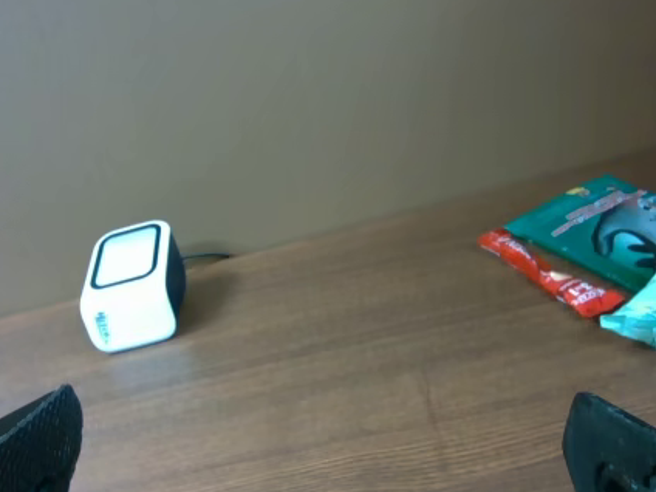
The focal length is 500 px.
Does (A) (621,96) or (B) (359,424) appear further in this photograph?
(A) (621,96)

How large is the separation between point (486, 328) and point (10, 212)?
55.8 centimetres

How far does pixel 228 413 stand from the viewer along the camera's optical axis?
391 mm

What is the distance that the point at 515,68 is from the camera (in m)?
0.586

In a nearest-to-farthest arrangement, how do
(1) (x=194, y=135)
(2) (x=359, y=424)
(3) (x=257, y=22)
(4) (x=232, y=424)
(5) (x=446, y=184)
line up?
(2) (x=359, y=424) < (4) (x=232, y=424) < (3) (x=257, y=22) < (1) (x=194, y=135) < (5) (x=446, y=184)

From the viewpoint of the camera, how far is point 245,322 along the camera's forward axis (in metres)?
0.502

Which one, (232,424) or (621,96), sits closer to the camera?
(232,424)

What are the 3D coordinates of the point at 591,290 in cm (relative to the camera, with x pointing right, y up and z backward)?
(20.9, -3.5, -39.9)

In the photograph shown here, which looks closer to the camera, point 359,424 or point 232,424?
point 359,424

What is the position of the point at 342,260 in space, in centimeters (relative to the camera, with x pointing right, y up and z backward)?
(1.7, -1.6, -57.0)

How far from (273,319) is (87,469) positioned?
199mm

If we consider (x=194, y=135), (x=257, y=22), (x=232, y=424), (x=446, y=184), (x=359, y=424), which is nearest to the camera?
(x=359, y=424)

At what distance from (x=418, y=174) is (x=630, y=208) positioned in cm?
23.9

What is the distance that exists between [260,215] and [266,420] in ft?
1.015

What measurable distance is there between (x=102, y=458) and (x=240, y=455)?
0.113 m

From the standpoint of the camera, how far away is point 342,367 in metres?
0.408

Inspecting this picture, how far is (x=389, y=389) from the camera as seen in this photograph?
0.374m

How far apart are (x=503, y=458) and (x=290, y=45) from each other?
45.2 cm

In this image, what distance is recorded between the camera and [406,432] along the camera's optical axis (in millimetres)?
335

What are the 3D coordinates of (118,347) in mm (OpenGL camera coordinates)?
(-210, -102, -503)

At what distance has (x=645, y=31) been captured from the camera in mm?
583

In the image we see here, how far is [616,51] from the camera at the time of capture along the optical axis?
589 mm

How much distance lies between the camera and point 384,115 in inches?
23.38
